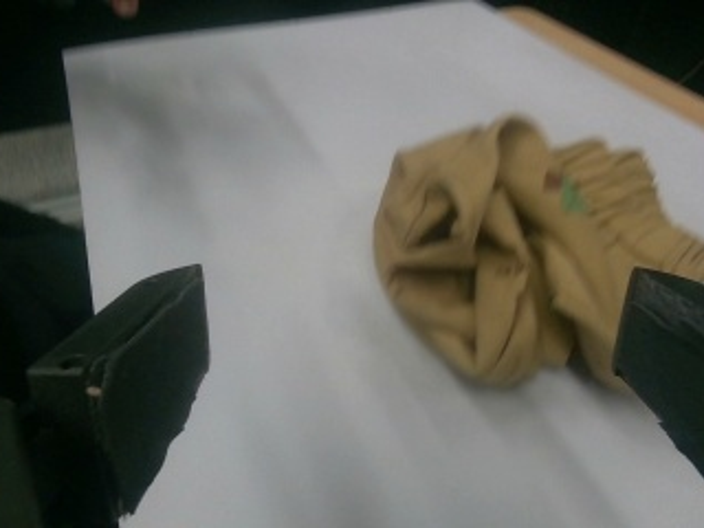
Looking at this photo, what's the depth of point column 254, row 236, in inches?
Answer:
roughly 12.3 inches
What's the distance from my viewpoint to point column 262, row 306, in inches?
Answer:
roughly 10.8 inches
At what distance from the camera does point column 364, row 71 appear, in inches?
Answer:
roughly 19.0 inches
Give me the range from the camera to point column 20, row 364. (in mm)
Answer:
roughly 255 millimeters
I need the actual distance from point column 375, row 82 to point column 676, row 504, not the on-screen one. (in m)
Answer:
roughly 0.405 meters
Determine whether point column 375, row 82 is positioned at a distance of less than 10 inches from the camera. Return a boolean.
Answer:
false
